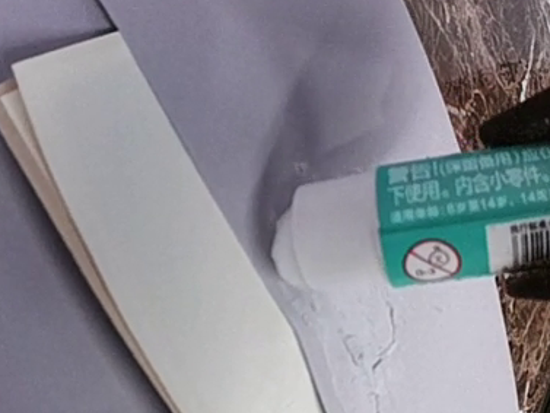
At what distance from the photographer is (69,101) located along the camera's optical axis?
72 millimetres

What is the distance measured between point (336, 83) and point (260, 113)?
0.084ft

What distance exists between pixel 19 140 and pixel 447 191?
0.067m

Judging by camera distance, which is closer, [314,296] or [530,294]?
[530,294]

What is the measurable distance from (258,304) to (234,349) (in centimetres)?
1.0

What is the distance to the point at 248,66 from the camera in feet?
0.322

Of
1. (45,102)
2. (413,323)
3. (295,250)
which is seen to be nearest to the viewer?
(45,102)

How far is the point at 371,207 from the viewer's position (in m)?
0.085

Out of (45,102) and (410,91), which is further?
(410,91)

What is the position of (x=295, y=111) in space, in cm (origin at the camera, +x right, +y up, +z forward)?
(0.4, 2.0, 10.6)

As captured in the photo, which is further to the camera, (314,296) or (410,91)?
(410,91)

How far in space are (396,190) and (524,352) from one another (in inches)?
6.02

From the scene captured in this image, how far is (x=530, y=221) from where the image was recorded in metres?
0.074

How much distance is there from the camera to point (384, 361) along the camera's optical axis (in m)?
0.122

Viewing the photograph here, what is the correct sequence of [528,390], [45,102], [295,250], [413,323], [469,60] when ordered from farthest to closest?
1. [528,390]
2. [469,60]
3. [413,323]
4. [295,250]
5. [45,102]

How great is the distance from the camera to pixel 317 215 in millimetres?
91

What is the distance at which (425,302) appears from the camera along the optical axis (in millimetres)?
135

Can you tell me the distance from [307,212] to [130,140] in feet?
0.114

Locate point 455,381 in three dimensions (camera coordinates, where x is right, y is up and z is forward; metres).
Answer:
(0.059, -0.055, 0.147)

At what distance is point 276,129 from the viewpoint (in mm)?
102

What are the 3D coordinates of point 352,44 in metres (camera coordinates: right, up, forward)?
(0.020, 0.041, 0.121)

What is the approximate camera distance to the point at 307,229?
92mm

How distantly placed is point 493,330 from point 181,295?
0.131m
